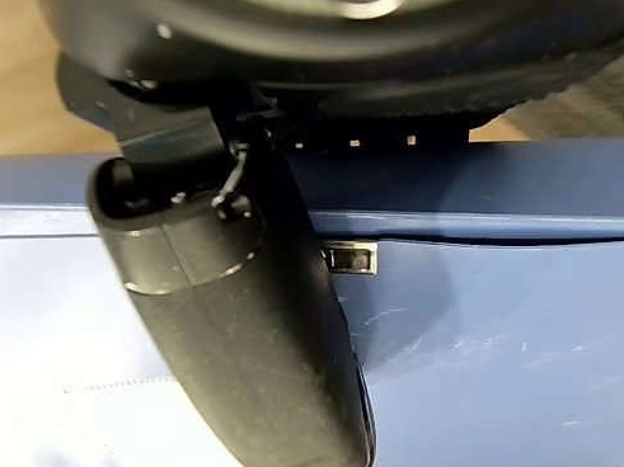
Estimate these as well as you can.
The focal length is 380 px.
(1) Straight-line distance, the spot at (70, 250) to the spot at (385, 438) (m)? Round it.
Solution: Around 0.12 m
(2) How far apart are the spot at (366, 291) and the spot at (606, 331) in real space, point to point (m)? Round it.
Solution: Around 0.07 m
(3) Taking 0.059 m as the threshold, is the spot at (582, 451) beyond it from the camera? (Y/N)
Solution: Y
(4) Does the spot at (239, 421) or the spot at (385, 438) sit farther from the camera?
Solution: The spot at (385, 438)
